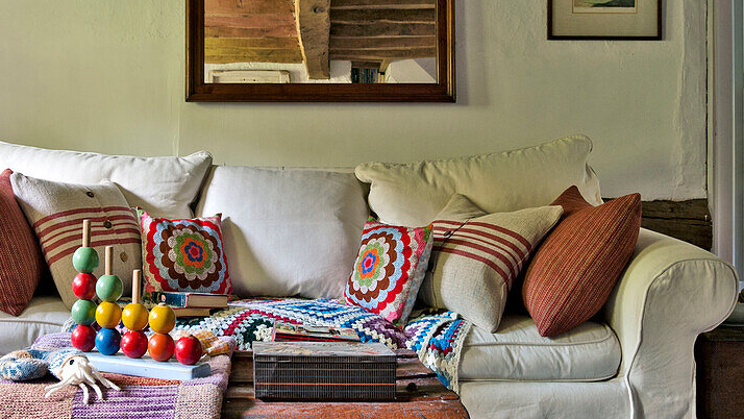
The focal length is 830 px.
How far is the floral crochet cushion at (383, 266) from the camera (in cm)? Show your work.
Endpoints: (429, 225), (399, 325)
Actual size ≈ 31.2 cm
Apparent size = √((429 - 399)² + (325 - 225)²) = 104 px
Distance from the camera = focal length × actual size / apparent size = 830 × 31.2 / 104 = 249.0 cm
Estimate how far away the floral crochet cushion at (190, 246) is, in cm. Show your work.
Endpoints: (142, 253), (224, 253)
Actual size ≈ 25.7 cm
Apparent size = 224 - 142 = 82 px
Distance from the camera = focal length × actual size / apparent size = 830 × 25.7 / 82 = 260.1 cm
